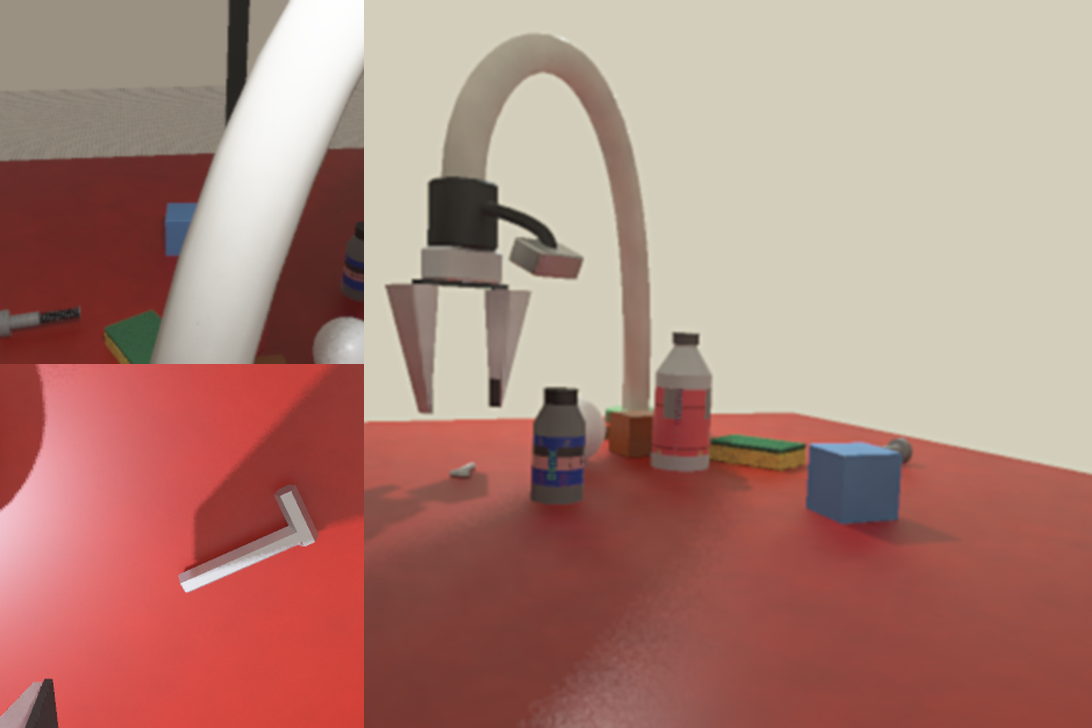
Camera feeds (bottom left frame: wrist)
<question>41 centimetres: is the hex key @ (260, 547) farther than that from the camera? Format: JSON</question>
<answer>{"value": false}</answer>
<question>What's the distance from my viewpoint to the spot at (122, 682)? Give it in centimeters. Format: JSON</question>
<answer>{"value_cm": 23.5}</answer>
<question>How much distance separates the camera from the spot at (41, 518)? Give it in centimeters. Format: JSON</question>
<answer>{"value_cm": 21.2}</answer>
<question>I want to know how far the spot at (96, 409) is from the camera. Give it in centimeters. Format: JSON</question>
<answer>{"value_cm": 19.7}</answer>
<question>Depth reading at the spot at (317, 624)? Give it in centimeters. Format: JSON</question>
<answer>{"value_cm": 22.1}</answer>
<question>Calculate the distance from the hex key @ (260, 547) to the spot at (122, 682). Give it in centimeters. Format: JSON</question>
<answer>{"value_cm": 7.3}</answer>
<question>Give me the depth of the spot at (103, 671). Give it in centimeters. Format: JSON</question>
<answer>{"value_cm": 23.4}</answer>
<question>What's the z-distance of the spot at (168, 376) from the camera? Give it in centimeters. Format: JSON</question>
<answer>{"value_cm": 19.2}</answer>
